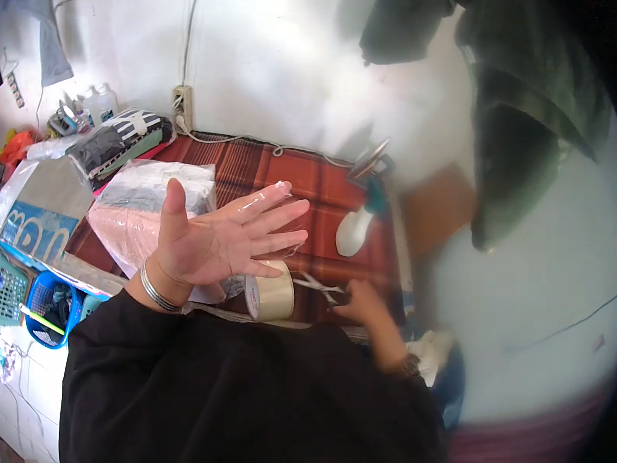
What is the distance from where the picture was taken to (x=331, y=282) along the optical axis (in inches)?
23.85

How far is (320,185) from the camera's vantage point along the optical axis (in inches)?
31.27

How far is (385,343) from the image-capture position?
379mm

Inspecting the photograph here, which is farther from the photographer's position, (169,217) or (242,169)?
(242,169)

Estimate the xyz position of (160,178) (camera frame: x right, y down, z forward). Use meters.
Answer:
(-0.224, -0.085, 0.308)

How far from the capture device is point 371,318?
0.422 metres

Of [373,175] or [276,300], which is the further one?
[373,175]

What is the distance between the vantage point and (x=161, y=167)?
0.341m

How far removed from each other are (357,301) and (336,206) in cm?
37.5

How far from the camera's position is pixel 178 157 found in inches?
27.73

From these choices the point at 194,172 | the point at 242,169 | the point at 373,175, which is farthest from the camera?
the point at 373,175

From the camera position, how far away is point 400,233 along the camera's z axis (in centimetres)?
78.3

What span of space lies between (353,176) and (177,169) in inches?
24.25

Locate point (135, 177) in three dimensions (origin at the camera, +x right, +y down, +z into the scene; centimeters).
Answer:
(-27.8, -9.3, 30.5)

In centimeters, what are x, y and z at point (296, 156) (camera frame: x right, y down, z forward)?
(-4.0, -27.3, 83.8)

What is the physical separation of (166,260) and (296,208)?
137 mm

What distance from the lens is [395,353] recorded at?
362 mm

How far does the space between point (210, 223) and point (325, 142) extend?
29.23 inches

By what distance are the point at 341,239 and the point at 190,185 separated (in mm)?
432

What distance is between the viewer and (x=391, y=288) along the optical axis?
64.8 cm

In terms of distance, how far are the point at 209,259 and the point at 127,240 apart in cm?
15.5

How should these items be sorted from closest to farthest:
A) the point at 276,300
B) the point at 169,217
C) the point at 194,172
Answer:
the point at 169,217
the point at 276,300
the point at 194,172
